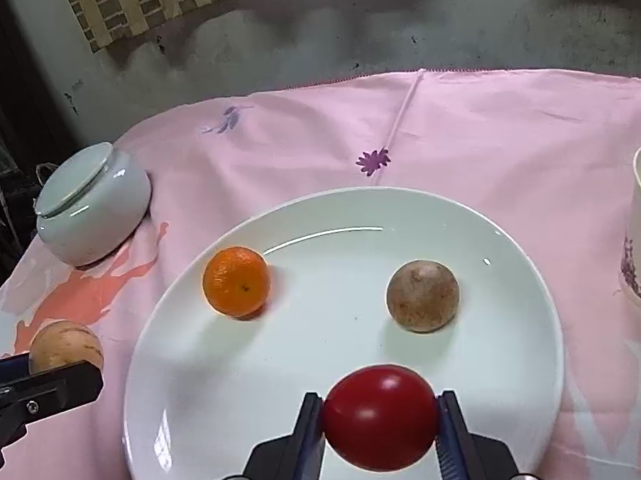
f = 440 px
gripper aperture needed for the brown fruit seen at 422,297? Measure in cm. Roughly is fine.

Maybe 4 centimetres.

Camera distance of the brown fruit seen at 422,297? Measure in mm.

About 236 millimetres from the camera.

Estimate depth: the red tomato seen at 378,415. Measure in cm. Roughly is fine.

The depth is 11 centimetres.

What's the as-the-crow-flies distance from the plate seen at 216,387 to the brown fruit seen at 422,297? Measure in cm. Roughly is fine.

Best guess: 14 centimetres.

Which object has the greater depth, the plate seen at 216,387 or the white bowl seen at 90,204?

The white bowl is the farther one.

